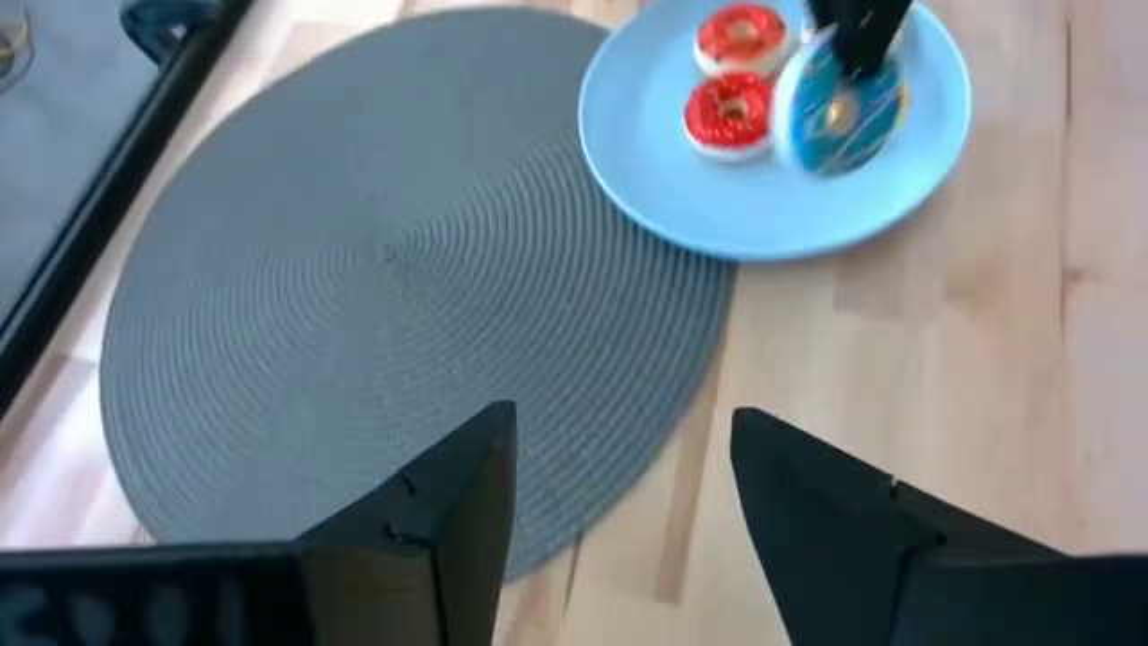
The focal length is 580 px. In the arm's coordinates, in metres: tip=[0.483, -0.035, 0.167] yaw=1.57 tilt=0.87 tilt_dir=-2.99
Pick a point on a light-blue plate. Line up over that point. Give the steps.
Light-blue plate: pixel (772, 198)
Going straight down, the gripper lands at: (669, 548)
Offset right in the image ≈ 0.062 m
Offset up in the image ≈ 0.156 m
Image right, in the arm's axes = (cos(yaw), sin(yaw)) = (cos(1.57), sin(1.57)) = (0.001, 1.000)
Image up, in the arm's axes = (-sin(yaw), cos(yaw)) = (-1.000, 0.001)
Move = offset right × image right + offset up × image up = 0.062 × (0.001, 1.000) + 0.156 × (-1.000, 0.001) = (-0.156, 0.062) m
Goal = tip + move = (0.483, -0.035) + (-0.156, 0.062) = (0.327, 0.027) m
Distance to move = √((-0.156)² + 0.062²) = 0.168 m
Lined up before moving (within 0.02 m)? 0.168 ≥ 0.02, so no
